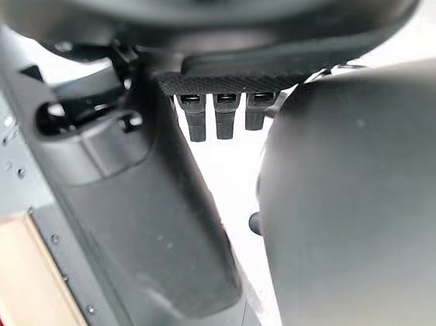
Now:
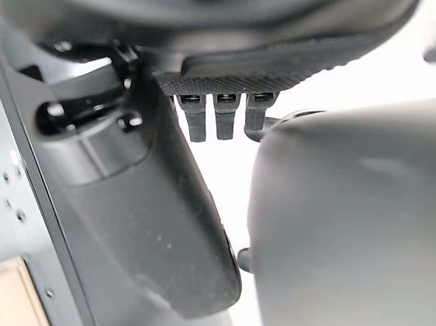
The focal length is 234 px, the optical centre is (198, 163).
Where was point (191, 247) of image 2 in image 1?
on the gripper
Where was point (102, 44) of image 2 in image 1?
on the gripper
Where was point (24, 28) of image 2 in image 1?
on the gripper
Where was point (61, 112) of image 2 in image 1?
on the gripper
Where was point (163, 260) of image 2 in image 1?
on the gripper
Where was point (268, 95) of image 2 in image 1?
on the gripper
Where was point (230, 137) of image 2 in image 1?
on the gripper
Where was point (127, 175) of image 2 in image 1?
on the gripper
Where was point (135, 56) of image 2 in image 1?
on the gripper
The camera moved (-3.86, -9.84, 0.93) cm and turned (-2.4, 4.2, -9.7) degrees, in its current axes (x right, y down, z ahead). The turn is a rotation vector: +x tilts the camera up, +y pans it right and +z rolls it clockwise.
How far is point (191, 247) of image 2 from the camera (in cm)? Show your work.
Same point in image 1: it moves with the camera, so can't triangulate
Depth by eye ~ 8.3 cm
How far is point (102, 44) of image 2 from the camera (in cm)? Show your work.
Same point in image 1: it moves with the camera, so can't triangulate
Depth by eye ~ 5.2 cm
